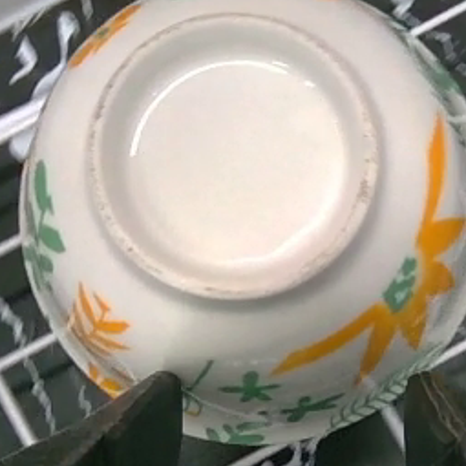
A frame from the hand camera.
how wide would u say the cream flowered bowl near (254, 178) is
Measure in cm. Around 9.7cm, I'd say.
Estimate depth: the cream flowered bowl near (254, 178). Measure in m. Its depth is about 0.132m.
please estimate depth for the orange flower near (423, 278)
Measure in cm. It's about 14.2cm away.
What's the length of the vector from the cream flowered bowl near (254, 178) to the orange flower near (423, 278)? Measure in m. Just about 0.038m.
